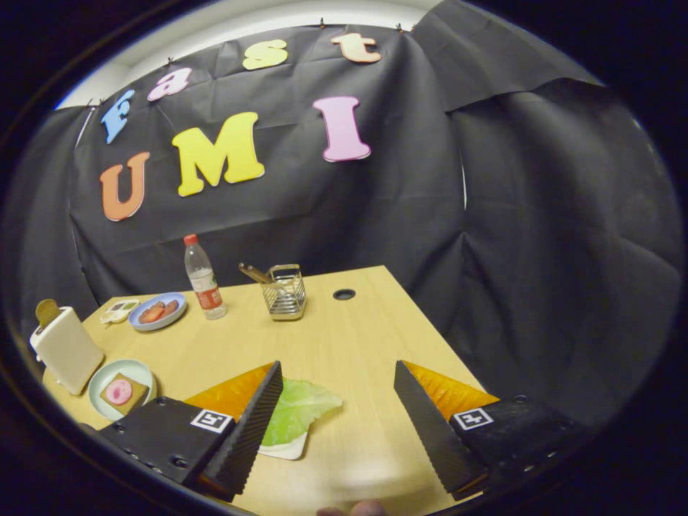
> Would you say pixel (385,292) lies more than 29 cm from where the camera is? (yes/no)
yes
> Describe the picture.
A fisheye view shows two gripper jaws over a light wooden table with food and kitchen items, in front of a black curtain bearing colourful letters.
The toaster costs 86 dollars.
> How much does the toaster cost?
The toaster costs 86 dollars.
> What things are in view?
In view are a table, a bottle, a wire basket, a toaster, plates of food, a green leaf, gripper jaws and colourful letters on a black curtain.
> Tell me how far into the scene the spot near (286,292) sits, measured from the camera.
48 cm
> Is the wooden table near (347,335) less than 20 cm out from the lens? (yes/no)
no
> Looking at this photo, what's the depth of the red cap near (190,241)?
44 cm
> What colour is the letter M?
The letter M is yellow.
